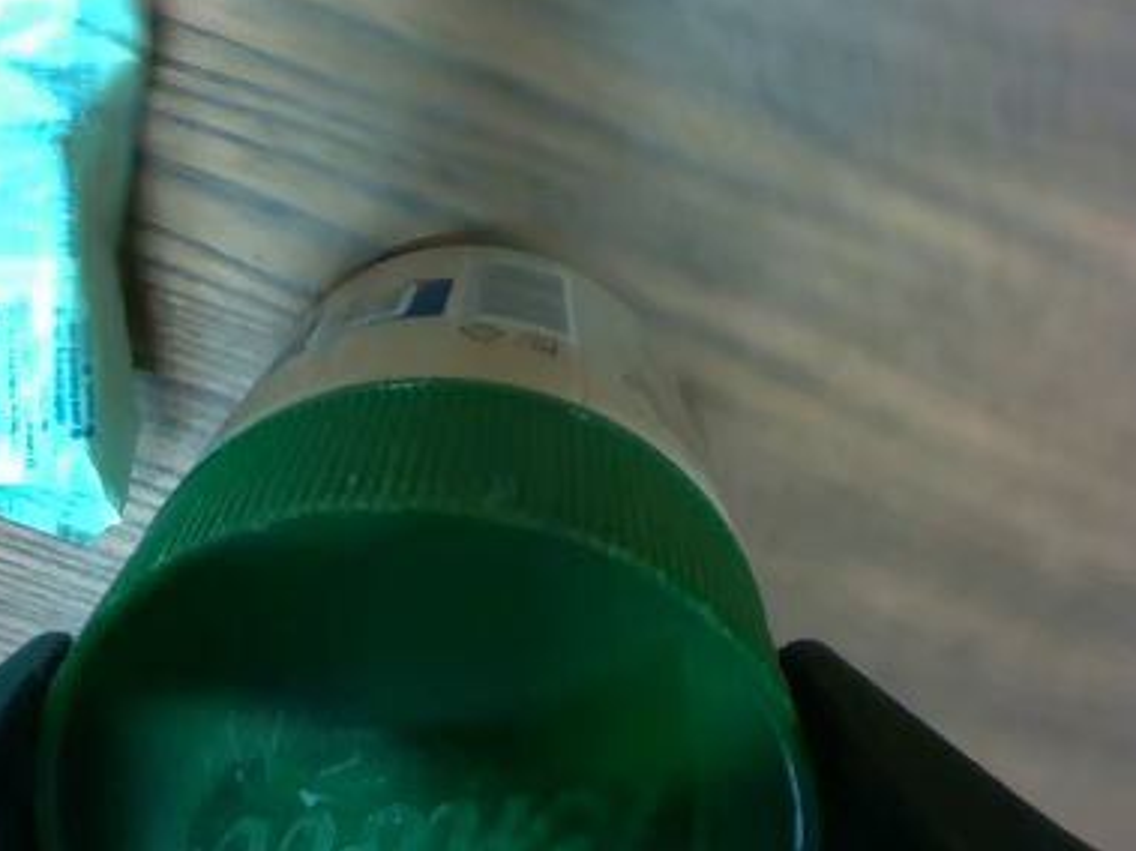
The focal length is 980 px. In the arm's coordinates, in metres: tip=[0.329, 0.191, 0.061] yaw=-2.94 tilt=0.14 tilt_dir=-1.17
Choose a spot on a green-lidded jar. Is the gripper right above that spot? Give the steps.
Green-lidded jar: at (421, 669)
Going straight down, the gripper lands at: (454, 690)
Offset right in the picture: about -0.002 m
Offset up in the picture: about 0.016 m
Picture right, in the arm's axes = (cos(yaw), sin(yaw)) = (cos(-2.94), sin(-2.94)) = (-0.980, -0.200)
Picture up, in the arm's axes = (-sin(yaw), cos(yaw)) = (0.200, -0.980)
Move = offset right * picture right + offset up * picture up = -0.002 * (-0.980, -0.200) + 0.016 * (0.200, -0.980) = (0.005, -0.015) m
New position = tip + move = (0.329, 0.191) + (0.005, -0.015) = (0.334, 0.176) m
Length of the move = sqrt(0.005^2 + (-0.015)^2) = 0.016 m
Lined up (within 0.02 m)? 0.016 < 0.02, so yes
